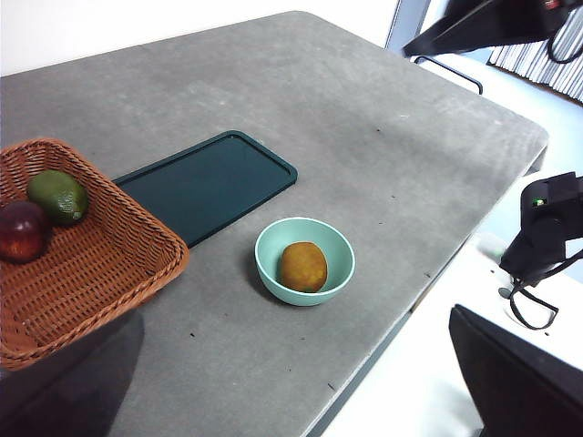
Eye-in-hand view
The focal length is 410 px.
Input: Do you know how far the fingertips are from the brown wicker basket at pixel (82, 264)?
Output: 440mm
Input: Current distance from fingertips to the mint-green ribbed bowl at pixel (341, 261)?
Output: 399mm
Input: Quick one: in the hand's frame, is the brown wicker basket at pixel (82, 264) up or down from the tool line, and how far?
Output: down by 148mm
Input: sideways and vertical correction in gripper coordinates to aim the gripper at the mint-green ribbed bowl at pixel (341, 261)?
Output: right by 52mm / down by 161mm
